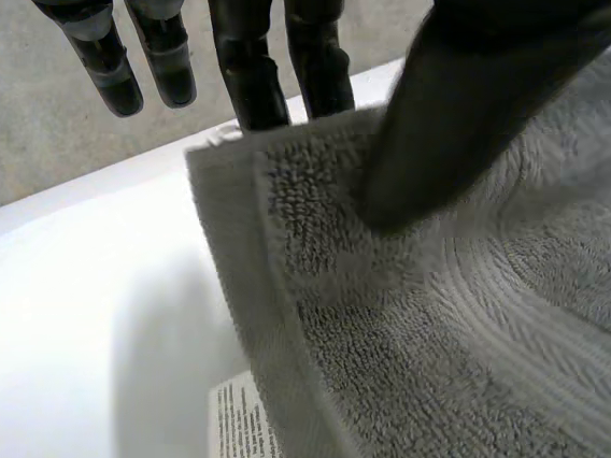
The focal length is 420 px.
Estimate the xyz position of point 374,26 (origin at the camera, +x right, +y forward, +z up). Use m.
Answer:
(0.108, 0.654, 0.318)

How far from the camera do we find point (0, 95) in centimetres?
50.3

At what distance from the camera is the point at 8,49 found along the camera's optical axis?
0.49 m

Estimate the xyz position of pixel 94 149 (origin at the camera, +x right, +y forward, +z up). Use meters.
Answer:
(-0.282, 0.557, 0.106)

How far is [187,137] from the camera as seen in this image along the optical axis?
59.8 centimetres

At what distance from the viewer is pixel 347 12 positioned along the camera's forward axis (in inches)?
24.92

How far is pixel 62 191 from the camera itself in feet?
1.72

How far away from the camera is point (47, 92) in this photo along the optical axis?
1.707 feet

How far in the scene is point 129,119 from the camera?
1.848ft

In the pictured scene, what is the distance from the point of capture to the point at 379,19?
25.77 inches

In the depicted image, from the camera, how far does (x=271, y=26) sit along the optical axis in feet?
1.95

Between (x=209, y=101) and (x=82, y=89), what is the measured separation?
16.2 cm

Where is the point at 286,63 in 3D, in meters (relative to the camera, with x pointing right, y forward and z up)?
(-0.028, 0.621, 0.245)

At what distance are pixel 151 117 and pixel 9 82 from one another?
166 mm
